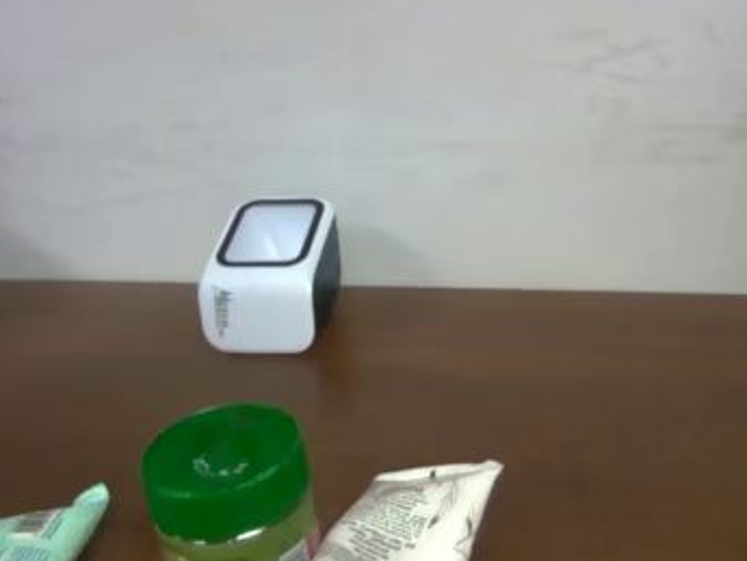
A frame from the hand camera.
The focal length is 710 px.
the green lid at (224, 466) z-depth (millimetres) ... 279
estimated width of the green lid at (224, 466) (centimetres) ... 6.2
